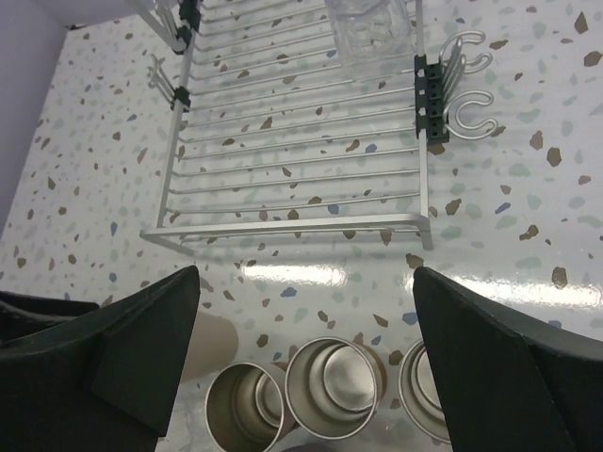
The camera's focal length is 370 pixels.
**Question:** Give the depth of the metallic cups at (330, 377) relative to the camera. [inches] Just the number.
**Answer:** 14.8

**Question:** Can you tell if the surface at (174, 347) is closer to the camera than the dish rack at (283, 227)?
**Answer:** Yep

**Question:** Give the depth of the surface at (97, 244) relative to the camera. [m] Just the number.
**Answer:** 0.540

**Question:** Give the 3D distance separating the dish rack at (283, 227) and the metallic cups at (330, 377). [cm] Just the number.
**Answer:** 16.4

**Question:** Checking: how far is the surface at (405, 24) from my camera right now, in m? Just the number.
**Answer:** 0.354

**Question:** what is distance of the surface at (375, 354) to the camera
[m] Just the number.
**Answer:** 0.364

